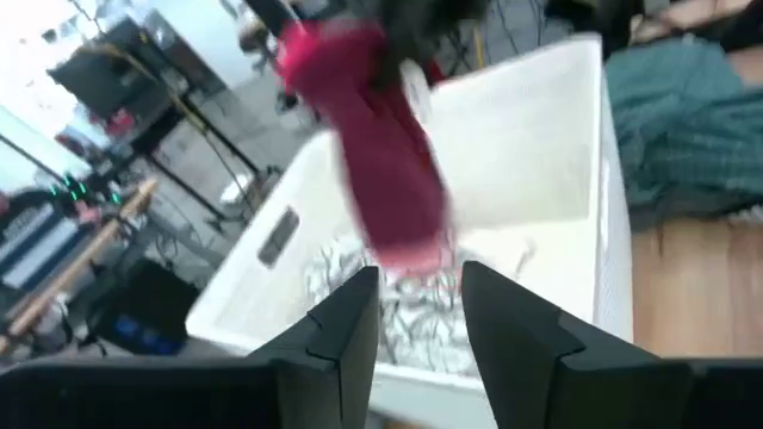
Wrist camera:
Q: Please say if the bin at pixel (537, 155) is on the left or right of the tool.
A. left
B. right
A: B
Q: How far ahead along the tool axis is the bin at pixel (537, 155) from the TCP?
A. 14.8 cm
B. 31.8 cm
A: B
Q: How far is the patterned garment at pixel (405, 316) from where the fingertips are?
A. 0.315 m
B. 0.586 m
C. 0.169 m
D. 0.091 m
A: A
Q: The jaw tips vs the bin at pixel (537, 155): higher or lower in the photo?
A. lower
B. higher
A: A
